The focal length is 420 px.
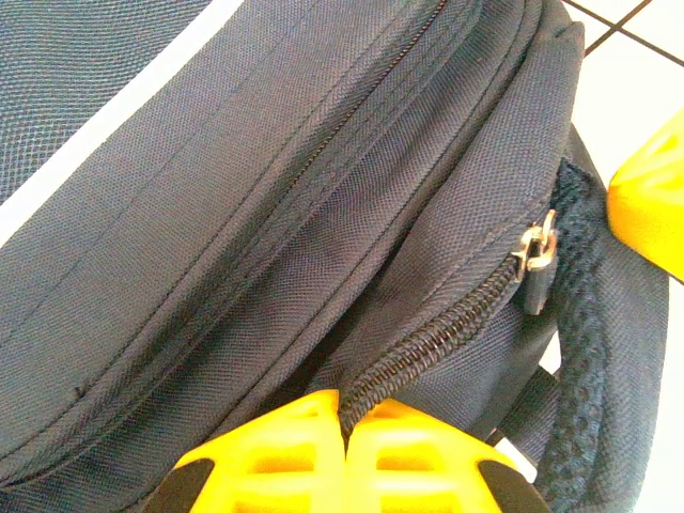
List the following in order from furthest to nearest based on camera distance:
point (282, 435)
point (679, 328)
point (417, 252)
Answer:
point (679, 328) → point (417, 252) → point (282, 435)

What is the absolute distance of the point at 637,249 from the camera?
10.0 cm

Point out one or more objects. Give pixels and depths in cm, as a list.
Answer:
- backpack [267, 192]: 10.6 cm

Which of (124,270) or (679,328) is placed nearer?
(124,270)

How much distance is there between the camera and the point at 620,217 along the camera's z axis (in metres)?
0.098

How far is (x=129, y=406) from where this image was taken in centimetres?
10.2

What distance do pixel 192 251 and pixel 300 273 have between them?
0.027 metres

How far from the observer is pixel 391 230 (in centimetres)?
10.1

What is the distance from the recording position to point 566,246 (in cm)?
10.2

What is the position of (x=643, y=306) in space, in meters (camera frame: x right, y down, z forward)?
(0.071, 0.011, 0.098)

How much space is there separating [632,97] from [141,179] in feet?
0.769

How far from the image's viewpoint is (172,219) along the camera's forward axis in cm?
10.7

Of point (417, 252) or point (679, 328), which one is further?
point (679, 328)

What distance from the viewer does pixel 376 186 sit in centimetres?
10.8

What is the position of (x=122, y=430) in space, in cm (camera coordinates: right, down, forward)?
(-5.3, 4.2, 10.3)

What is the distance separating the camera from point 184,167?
0.112m

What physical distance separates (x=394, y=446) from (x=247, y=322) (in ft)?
0.167

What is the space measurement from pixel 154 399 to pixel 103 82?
0.316ft
